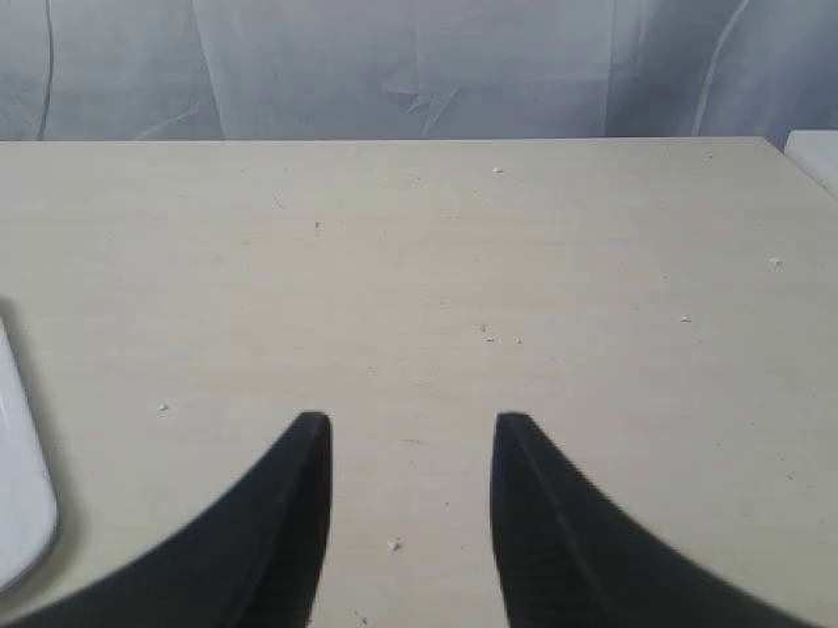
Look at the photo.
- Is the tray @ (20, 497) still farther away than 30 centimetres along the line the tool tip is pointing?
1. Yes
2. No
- 2
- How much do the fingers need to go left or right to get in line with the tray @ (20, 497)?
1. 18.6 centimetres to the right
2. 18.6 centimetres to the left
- 2
